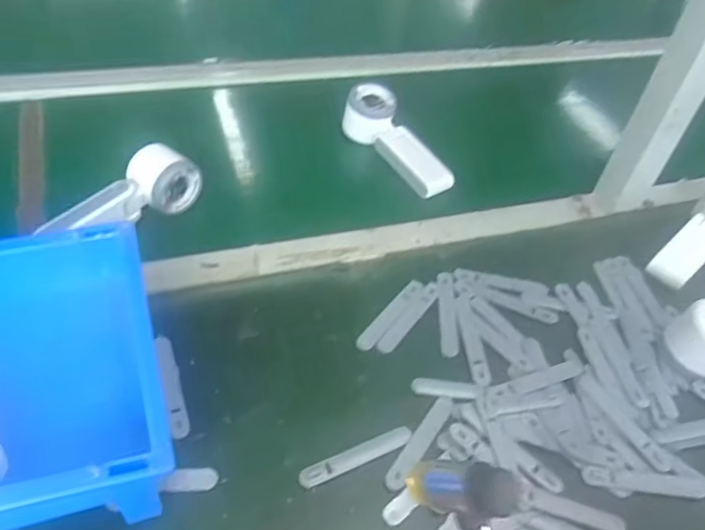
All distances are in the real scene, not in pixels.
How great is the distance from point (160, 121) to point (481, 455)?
1.936 feet

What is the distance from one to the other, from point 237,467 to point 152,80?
1.941 ft

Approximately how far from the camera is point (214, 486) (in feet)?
1.441

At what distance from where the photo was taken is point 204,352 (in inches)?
20.24

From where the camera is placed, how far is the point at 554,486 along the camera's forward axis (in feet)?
1.526

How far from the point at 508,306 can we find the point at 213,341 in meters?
0.280

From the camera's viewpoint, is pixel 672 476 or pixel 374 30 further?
pixel 374 30

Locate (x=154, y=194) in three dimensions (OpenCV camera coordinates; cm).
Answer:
(-19.4, -6.9, 59.6)

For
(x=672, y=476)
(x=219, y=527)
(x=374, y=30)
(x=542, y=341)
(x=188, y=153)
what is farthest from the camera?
(x=374, y=30)

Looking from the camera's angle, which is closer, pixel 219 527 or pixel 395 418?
pixel 219 527

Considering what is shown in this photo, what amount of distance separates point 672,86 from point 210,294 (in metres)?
0.495

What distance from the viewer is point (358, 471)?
1.504ft

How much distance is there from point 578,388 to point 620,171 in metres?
0.294

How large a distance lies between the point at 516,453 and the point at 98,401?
0.319m

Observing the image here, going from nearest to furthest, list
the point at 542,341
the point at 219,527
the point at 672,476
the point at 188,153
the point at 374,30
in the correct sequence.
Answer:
the point at 219,527 → the point at 672,476 → the point at 542,341 → the point at 188,153 → the point at 374,30

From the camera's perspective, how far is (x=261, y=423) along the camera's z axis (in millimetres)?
477

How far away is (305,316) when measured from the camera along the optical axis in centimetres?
55.3

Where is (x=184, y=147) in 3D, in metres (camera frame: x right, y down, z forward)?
(-0.227, -0.159, 0.822)

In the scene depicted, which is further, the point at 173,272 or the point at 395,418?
the point at 173,272

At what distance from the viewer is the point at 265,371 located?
0.510 meters

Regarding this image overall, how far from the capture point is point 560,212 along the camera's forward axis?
70.3 centimetres

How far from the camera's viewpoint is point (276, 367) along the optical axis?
0.514 metres

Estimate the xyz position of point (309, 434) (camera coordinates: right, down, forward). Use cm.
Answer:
(-3.3, 13.2, 47.5)
